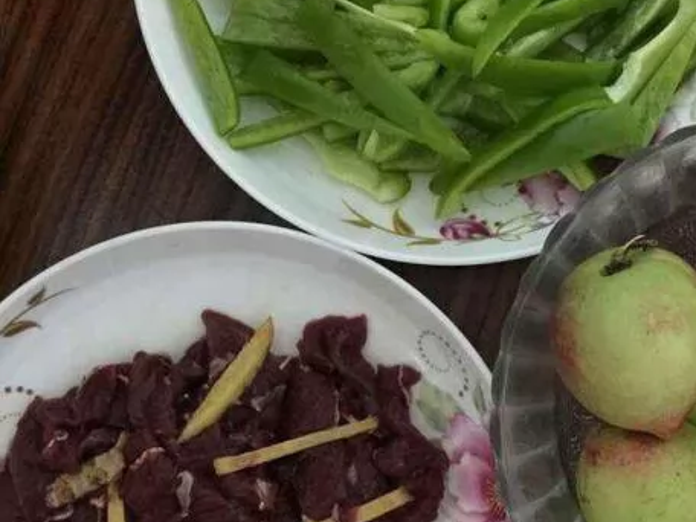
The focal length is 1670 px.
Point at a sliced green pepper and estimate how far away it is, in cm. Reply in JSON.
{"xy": [518, 67], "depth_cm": 58.0}
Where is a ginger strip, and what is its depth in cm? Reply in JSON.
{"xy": [293, 446], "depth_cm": 60.7}
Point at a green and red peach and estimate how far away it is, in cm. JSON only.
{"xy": [635, 338], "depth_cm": 48.6}
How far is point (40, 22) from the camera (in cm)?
62.1
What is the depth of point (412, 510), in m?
0.62
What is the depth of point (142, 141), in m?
0.62
